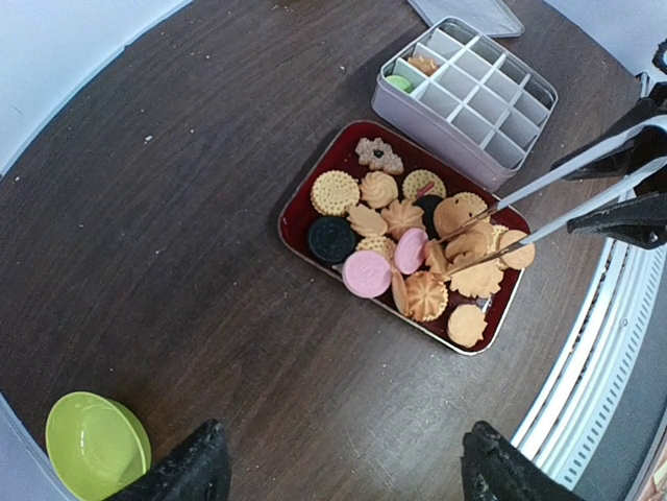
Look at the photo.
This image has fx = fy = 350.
The gap between the jaw tips and the grey compartment box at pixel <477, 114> is about 356mm.
Measured left/right from the fingertips, the lime green bowl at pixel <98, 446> sits 245mm left.
To line the gripper up with the tan cookie at pixel <335, 192>, it needs to move 11mm left.
To grasp the dark red tray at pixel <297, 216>, the jaws have to slide left.
Projected onto the approach axis, the distance from the fingertips to the tan cookie at pixel <335, 192> comes to 274mm.
Measured in the wrist cam image, the tan cookie at pixel <335, 192>'s vertical distance from the end effector's aim line is 8mm up.
